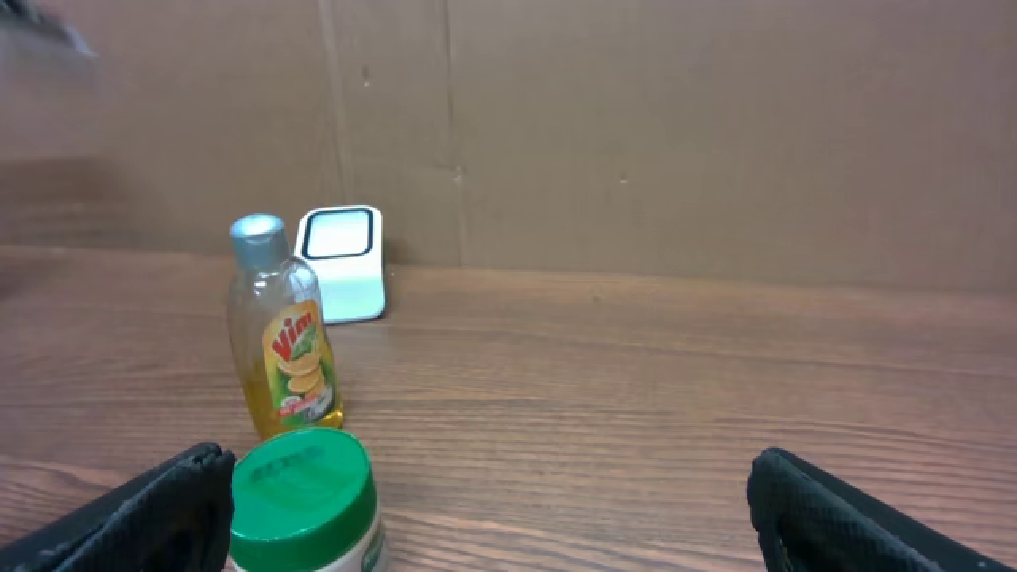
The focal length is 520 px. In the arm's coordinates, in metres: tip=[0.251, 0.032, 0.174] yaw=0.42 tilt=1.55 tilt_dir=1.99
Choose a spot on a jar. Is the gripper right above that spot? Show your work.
Jar: at (309, 529)
Going straight down, the gripper lands: below the image
Offset right in the image ~ -0.082 m
Offset up in the image ~ 0.073 m
Image right, in the arm's axes = (cos(yaw), sin(yaw)) = (cos(0.42), sin(0.42)) = (0.913, 0.408)
Image up, in the arm's axes = (-sin(yaw), cos(yaw)) = (-0.408, 0.913)
Move = offset right * image right + offset up * image up = -0.082 * (0.913, 0.408) + 0.073 * (-0.408, 0.913) = (-0.105, 0.033) m
Target = tip + move = (0.251, 0.032) + (-0.105, 0.033) = (0.146, 0.065) m
Distance to move = sqrt((-0.105)**2 + 0.033**2) = 0.110 m
Lined up (within 0.02 m)? 0.110 >= 0.02, so no
